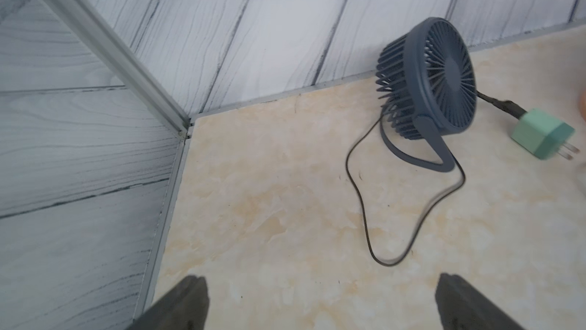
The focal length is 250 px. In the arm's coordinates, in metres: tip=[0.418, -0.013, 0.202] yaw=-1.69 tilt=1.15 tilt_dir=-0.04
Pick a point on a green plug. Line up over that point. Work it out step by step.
Green plug: pixel (541, 134)
Spot straight below the gripper: (348, 323)
Gap right in the picture ≈ 0.231 m
Gap up in the picture ≈ 0.157 m
Picture right, in the arm's axes = (cos(yaw), sin(yaw)) = (cos(-1.69), sin(-1.69)) = (-0.119, -0.993)
Picture up, in the arm's axes = (-sin(yaw), cos(yaw)) = (0.993, -0.119)
Move = gap right · picture right + gap up · picture up = 0.231 · (-0.119, -0.993) + 0.157 · (0.993, -0.119) = (0.128, -0.248) m
New position = tip + move = (0.418, -0.013) + (0.128, -0.248) = (0.546, -0.261) m
Distance to move = √(0.128² + (-0.248)²) = 0.279 m
Lined up before the move (within 0.02 m)? 0.279 ≥ 0.02, so no
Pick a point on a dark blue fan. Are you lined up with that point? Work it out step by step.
Dark blue fan: pixel (434, 79)
Spot straight below the gripper: (348, 323)
Gap right in the picture ≈ 0.117 m
Gap up in the picture ≈ 0.192 m
Picture right, in the arm's axes = (cos(yaw), sin(yaw)) = (cos(-1.69), sin(-1.69)) = (-0.119, -0.993)
Picture up, in the arm's axes = (-sin(yaw), cos(yaw)) = (0.993, -0.119)
Move = gap right · picture right + gap up · picture up = 0.117 · (-0.119, -0.993) + 0.192 · (0.993, -0.119) = (0.177, -0.139) m
New position = tip + move = (0.418, -0.013) + (0.177, -0.139) = (0.595, -0.152) m
Distance to move = √(0.177² + (-0.139)²) = 0.225 m
Lined up (within 0.02 m)? 0.225 ≥ 0.02, so no
